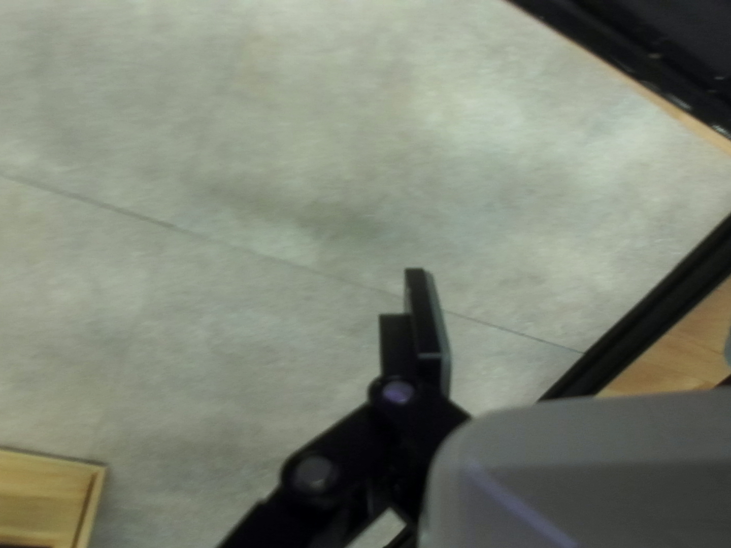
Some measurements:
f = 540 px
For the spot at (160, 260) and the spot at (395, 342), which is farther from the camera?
the spot at (160, 260)
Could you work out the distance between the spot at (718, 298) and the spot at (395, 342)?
35.2 centimetres
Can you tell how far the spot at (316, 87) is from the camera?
25.1 centimetres
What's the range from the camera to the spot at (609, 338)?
38.8 centimetres
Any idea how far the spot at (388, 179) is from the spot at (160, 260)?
13.0 centimetres
